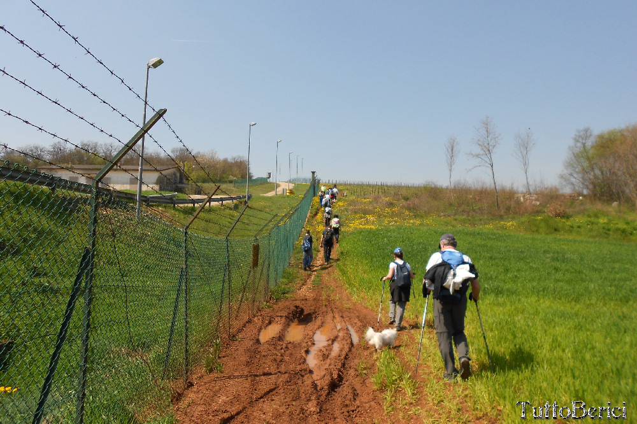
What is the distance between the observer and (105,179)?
19781mm

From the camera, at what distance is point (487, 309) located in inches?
326

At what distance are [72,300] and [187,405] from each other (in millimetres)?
2549

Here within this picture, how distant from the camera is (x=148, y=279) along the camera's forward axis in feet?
15.9

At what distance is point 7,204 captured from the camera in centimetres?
250

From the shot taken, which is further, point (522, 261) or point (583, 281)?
point (522, 261)

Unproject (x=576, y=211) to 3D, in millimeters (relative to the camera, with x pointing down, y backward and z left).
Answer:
(-34, -42500, -27204)

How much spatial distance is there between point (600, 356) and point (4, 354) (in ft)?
23.9

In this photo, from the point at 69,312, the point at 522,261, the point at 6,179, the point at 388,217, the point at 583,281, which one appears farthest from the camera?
the point at 388,217

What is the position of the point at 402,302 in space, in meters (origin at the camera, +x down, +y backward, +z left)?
(1.79, -7.99, -1.66)

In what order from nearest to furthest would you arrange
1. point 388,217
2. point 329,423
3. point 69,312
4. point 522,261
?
point 69,312 → point 329,423 → point 522,261 → point 388,217

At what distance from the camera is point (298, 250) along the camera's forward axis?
20688mm

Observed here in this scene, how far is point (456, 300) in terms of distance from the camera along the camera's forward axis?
5.11 metres

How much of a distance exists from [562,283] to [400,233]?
530 inches

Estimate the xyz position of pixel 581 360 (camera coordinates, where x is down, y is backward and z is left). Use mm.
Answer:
(1778, -4824, -3149)

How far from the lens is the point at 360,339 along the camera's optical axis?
7.80m

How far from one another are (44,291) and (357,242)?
17.8 m

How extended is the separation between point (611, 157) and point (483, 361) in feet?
209

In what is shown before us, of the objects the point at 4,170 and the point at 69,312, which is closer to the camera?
the point at 4,170

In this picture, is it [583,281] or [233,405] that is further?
[583,281]

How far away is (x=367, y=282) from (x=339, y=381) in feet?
20.0

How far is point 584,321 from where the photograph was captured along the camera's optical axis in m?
7.38

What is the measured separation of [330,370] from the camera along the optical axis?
20.1 feet
